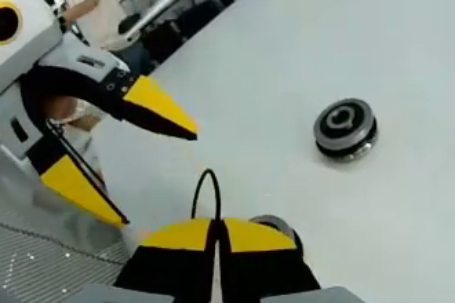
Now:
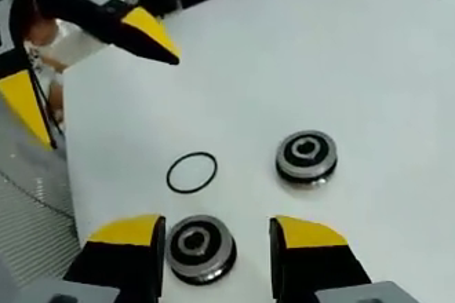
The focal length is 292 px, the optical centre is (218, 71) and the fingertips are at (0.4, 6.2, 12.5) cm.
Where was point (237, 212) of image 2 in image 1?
[288, 202]
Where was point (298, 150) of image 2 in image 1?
[334, 122]
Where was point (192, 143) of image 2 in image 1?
[228, 153]
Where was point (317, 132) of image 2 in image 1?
[348, 100]
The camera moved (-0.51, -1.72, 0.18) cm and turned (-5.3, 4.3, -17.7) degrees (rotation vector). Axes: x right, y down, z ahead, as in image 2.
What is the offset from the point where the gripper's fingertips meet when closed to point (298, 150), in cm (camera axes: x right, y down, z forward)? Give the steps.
In image 1: (334, 122)
Lens distortion: small
Without the rotation = (334, 122) rotated by (5.3, -4.3, 17.7) degrees = (292, 122)
Parallax in y = 122 - 150 = -28 px
Pixels from centre = 122 - 71 = 51 px
Depth = (focal length * move down - pixels from centre * move ahead) / parallax = (292 * (-1.72) - 51 * 0.18) / (-28) = (-502.24 - 9.18) / (-28) = -511.42 / (-28) = 18.3 cm
Right of the camera ~ 5.3 cm
Down from the camera ~ 5.2 cm
Offset = (right, down, depth) - fingertips = (5.3, 5.2, 18.3) - (0.4, 6.2, 12.5) = (4.9, -1.0, 5.8) cm
Is that point where the fingertips would close? no
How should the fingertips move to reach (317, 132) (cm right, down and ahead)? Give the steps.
In image 1: (348, 100)
Lens distortion: large, but it mostly cancels out here
Without the rotation = (348, 100) rotated by (5.3, -4.3, 17.7) degrees = (311, 106)
Parallax in y = 106 - 132 = -26 px
Pixels from centre = 106 - 71 = 35 px
Depth = (focal length * move down - pixels from centre * move ahead) / parallax = (292 * (-1.72) - 35 * 0.18) / (-26) = (-502.24 - 6.3) / (-26) = -508.54 / (-26) = 19.6 cm
Right of the camera ~ 7.0 cm
Down from the camera ~ 4.4 cm
Offset = (right, down, depth) - fingertips = (7.0, 4.4, 19.6) - (0.4, 6.2, 12.5) = (6.6, -1.8, 7.1) cm
Is that point where the fingertips would close? no
